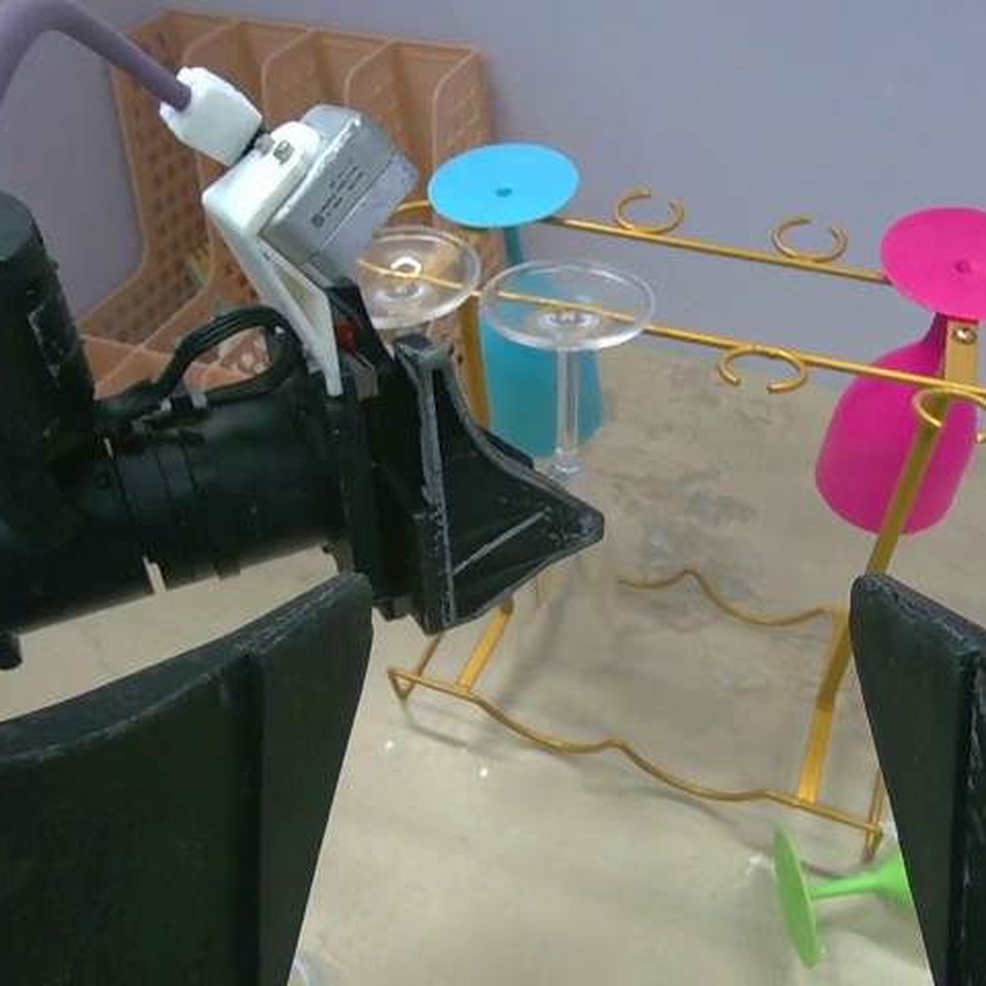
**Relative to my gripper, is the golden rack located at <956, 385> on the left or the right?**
Right

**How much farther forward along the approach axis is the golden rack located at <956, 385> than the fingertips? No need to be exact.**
Roughly 14 cm

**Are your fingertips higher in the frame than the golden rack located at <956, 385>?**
No

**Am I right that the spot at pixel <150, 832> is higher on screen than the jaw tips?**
No

